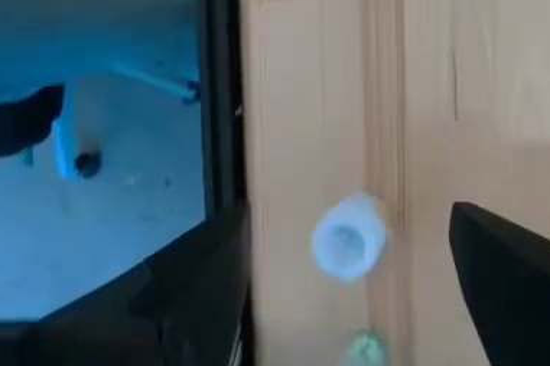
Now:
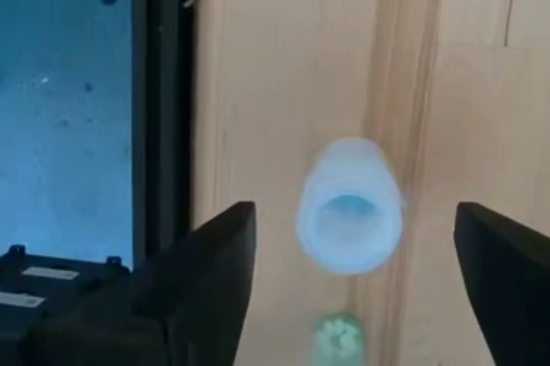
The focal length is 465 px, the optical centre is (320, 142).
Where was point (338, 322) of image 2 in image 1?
[364, 337]
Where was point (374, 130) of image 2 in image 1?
[372, 189]
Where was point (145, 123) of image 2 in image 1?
[213, 197]
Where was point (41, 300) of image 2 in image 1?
hidden
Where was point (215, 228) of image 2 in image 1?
on the gripper
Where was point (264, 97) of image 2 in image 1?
[293, 171]
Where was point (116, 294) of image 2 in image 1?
on the gripper
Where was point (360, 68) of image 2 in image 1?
[356, 144]
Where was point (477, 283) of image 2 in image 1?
on the gripper
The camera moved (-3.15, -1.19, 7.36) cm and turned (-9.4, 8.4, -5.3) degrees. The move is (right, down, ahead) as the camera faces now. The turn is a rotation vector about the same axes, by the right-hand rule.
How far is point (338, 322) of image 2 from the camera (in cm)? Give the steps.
Match in image 1: (364, 337)
Lens distortion: small
With the camera's turn undone = (364, 337) rotated by (9.4, -8.4, 5.3) degrees = (281, 252)
Parallax in y = 252 - 322 = -70 px
Pixels from centre = 252 - 142 = 110 px
Depth = (focal length * move down - pixels from centre * move ahead) / parallax = (465 * (-1.19) - 110 * 7.36) / (-70) = (-553.35 - 809.6) / (-70) = -1362.95 / (-70) = 19.5 cm
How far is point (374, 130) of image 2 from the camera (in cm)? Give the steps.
Match in image 1: (372, 189)
Lens distortion: small
With the camera's turn undone = (372, 189) rotated by (9.4, -8.4, 5.3) degrees = (302, 114)
Parallax in x = 302 - 374 = -72 px
Pixels from centre = 302 - 320 = -18 px
Depth = (focal length * move right - pixels from centre * move ahead) / parallax = (465 * (-3.15) - (-18) * 7.36) / (-72) = (-1464.75 - (-132.48)) / (-72) = -1332.27 / (-72) = 18.5 cm
